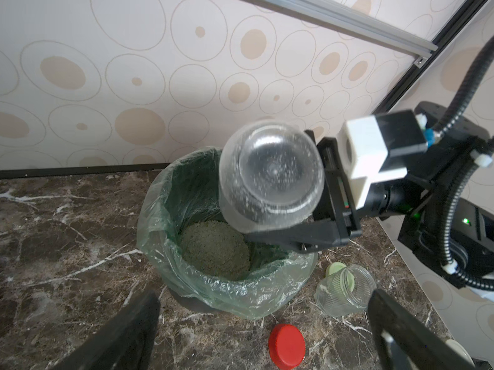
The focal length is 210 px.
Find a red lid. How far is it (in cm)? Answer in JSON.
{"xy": [287, 341], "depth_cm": 41.7}
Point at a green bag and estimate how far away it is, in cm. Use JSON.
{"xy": [180, 200], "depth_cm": 36.5}
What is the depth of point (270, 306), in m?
0.263
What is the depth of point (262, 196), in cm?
12.8
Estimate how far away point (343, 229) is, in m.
0.188
